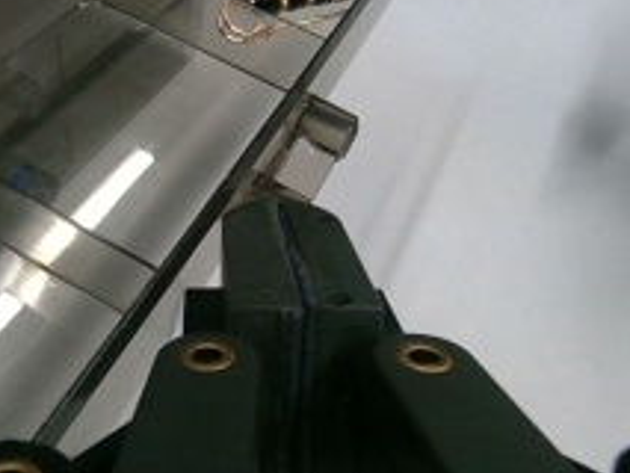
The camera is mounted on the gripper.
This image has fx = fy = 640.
I'd like the distance from the camera to point column 604, row 128. Answer in a sentence. Answer: Its depth is about 293 mm.
Depth to point column 566, row 104, please. Answer in a sentence. Answer: It's about 297 mm away.
What's the depth of point column 288, row 382 in this frame? Tell me briefly. Answer: Maybe 81 mm.
Need depth of point column 388, row 107 from the camera. Answer in a sentence. Answer: It's roughly 268 mm from the lens.
